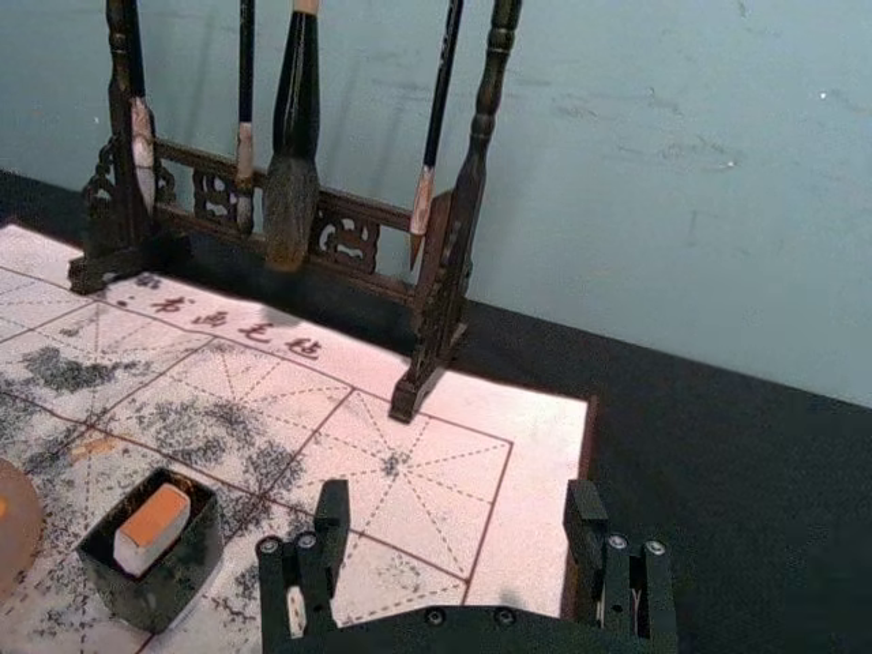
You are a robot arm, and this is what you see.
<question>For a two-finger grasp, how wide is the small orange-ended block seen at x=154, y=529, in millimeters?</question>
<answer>Approximately 17 mm.</answer>
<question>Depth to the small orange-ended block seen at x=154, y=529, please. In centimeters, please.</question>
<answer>Approximately 16.6 cm.</answer>
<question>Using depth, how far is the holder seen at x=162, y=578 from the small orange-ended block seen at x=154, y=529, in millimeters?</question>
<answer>Approximately 23 mm.</answer>
